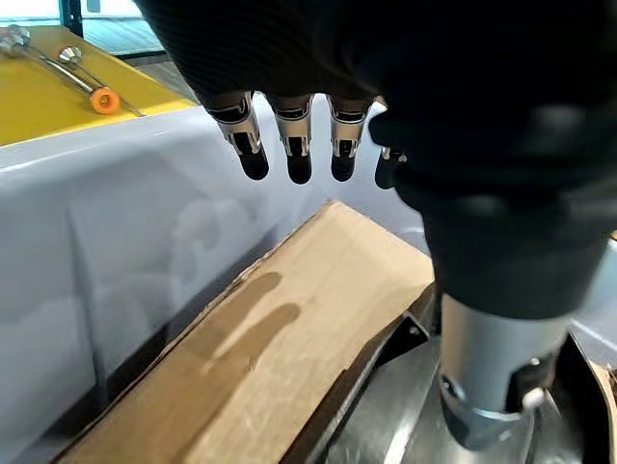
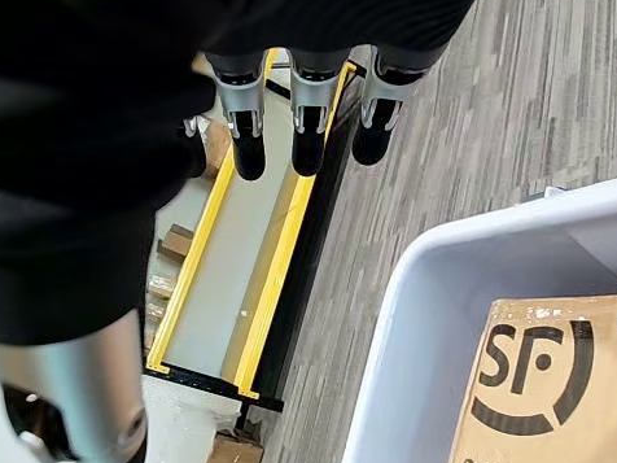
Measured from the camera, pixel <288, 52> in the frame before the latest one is 0.074 m away.
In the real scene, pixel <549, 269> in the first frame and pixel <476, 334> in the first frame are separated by 0.024 m, point to point.
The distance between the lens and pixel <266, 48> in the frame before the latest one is 0.074 m.
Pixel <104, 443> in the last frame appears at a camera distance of 0.109 m.
